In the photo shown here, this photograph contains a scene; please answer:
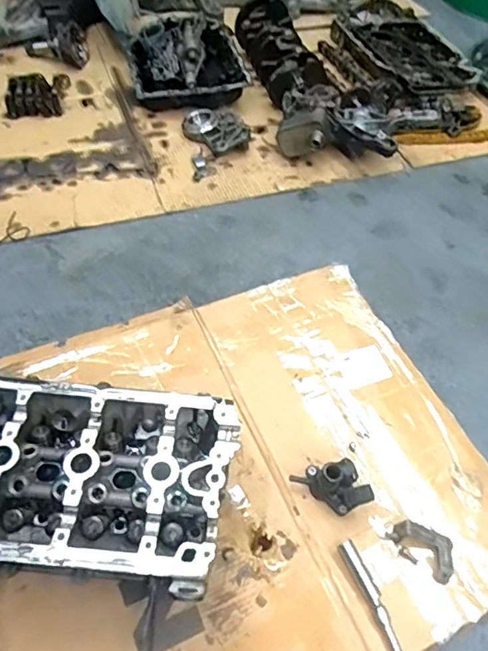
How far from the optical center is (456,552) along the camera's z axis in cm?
66.0

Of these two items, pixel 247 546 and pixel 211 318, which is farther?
pixel 211 318

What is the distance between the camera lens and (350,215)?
1065mm

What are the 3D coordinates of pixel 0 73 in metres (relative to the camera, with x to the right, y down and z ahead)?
(-0.594, -0.615, 1.242)

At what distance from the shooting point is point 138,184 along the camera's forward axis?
1078mm

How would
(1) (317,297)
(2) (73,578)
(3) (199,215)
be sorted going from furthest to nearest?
(3) (199,215)
(1) (317,297)
(2) (73,578)

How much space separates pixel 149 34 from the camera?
4.148 feet

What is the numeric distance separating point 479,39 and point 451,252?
909 mm

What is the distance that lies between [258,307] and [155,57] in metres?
0.77

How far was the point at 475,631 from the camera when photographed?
63.1 cm

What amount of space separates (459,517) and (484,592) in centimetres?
9.2

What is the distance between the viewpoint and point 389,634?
59.6 cm

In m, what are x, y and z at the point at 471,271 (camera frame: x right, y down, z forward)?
(0.443, -0.105, 0.988)

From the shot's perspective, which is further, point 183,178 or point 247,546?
point 183,178

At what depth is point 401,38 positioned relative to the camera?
1.45 metres

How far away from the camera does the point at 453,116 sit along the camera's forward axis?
1249mm

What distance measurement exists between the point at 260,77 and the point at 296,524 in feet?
3.52

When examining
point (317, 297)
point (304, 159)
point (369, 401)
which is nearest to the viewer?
point (369, 401)

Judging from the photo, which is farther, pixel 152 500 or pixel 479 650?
pixel 479 650

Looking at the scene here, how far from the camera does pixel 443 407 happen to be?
2.545 ft

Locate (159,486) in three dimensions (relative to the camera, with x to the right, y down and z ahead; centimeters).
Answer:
(-9.2, 17.5, 55.3)

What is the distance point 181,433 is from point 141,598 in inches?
7.83

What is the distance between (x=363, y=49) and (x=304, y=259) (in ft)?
2.44
